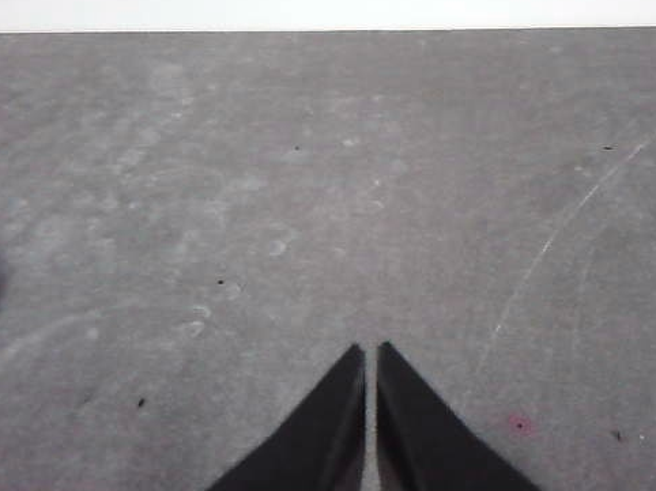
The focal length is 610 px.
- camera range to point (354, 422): 9.8 cm.
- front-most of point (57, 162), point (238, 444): Point (238, 444).
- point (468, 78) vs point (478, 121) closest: Point (478, 121).
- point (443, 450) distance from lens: 8.2 cm.
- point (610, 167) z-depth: 40.9 cm.
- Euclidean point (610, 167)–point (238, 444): 30.8 cm.
